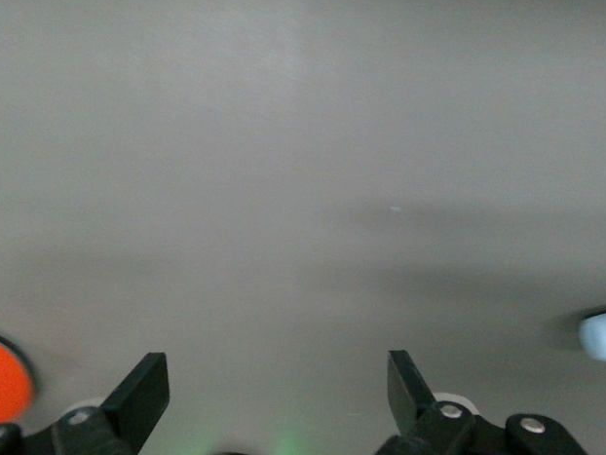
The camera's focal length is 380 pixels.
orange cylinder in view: yes
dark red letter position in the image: not visible
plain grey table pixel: column 300, row 171
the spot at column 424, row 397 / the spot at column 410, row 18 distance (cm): 45
